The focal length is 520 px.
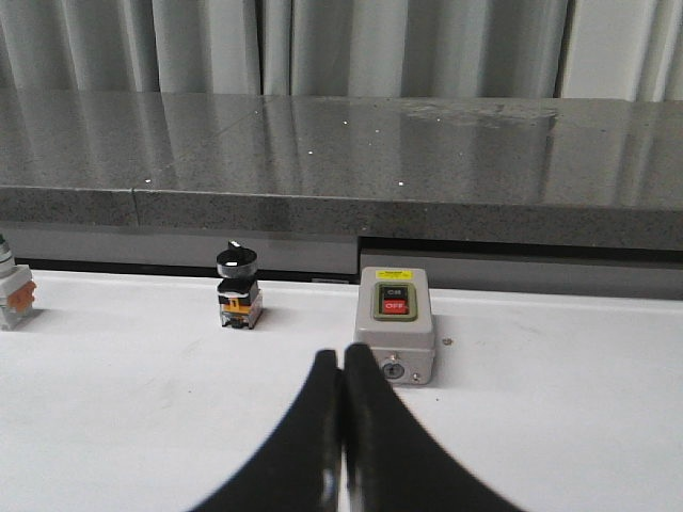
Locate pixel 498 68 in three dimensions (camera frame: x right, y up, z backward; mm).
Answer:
(319, 347, -1049)

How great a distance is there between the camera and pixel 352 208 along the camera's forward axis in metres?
0.498

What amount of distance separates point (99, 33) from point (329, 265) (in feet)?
2.866

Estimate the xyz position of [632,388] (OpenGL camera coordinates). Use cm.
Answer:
(21.7, -10.7, -39.1)

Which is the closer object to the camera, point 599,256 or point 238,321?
point 238,321

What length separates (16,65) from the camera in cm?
112.6

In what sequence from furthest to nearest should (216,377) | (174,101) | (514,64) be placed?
(514,64) → (174,101) → (216,377)

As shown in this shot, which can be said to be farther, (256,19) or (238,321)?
(256,19)

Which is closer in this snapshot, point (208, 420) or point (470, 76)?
point (208, 420)

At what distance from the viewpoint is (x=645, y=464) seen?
32.8 cm

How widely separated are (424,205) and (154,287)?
0.282 meters

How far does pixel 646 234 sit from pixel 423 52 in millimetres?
716

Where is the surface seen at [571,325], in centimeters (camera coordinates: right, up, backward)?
(20.6, -7.3, -46.8)

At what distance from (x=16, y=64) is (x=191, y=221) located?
88.4cm

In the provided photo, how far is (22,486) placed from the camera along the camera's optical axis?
314 mm

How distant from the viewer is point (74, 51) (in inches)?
43.24

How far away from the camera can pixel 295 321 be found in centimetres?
47.7

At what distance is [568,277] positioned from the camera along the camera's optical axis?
0.514m

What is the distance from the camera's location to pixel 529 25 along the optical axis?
1005 mm

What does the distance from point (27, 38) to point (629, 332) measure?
4.027ft

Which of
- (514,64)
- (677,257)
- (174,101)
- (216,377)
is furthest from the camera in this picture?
(514,64)

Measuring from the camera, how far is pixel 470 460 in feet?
1.090

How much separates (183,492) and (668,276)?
0.461 meters
